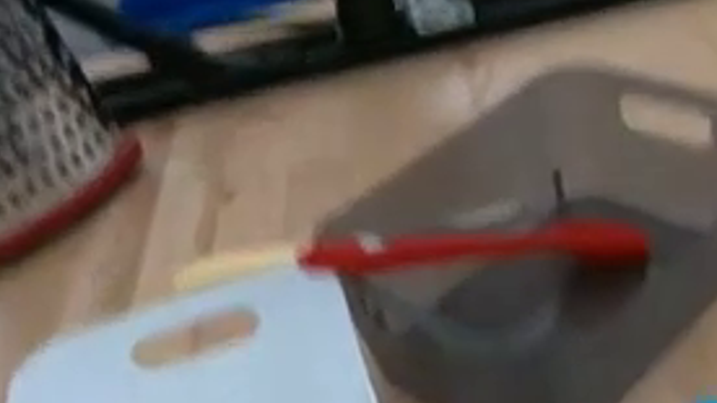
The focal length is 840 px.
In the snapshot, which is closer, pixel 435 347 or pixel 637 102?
pixel 435 347

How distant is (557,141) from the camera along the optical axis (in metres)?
0.473

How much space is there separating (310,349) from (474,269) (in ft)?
0.399

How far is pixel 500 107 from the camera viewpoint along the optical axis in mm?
443

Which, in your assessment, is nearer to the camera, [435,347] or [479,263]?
[435,347]

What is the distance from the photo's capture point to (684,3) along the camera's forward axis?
690 mm

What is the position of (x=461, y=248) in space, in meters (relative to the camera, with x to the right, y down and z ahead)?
(0.046, 0.021, 0.371)

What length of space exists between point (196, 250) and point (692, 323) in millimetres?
318

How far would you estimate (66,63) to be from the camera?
25.11 inches

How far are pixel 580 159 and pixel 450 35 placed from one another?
0.273m

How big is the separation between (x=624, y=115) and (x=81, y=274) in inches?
14.13

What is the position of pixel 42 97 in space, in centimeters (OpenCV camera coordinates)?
(-20.8, -6.7, 61.2)

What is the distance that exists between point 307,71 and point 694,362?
0.455m

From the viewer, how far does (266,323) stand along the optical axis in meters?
0.384

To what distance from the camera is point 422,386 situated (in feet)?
1.261

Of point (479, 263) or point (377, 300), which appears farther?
point (479, 263)

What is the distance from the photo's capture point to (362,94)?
694 mm

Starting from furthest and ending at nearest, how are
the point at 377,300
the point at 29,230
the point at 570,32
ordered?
the point at 570,32 → the point at 29,230 → the point at 377,300

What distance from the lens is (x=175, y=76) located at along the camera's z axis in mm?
760

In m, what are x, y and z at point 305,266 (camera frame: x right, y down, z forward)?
(-0.020, 0.027, 0.348)

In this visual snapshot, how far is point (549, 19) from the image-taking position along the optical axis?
71.6 cm

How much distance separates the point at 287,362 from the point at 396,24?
403mm

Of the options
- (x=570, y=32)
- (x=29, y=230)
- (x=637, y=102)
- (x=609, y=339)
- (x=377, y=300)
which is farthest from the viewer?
(x=570, y=32)
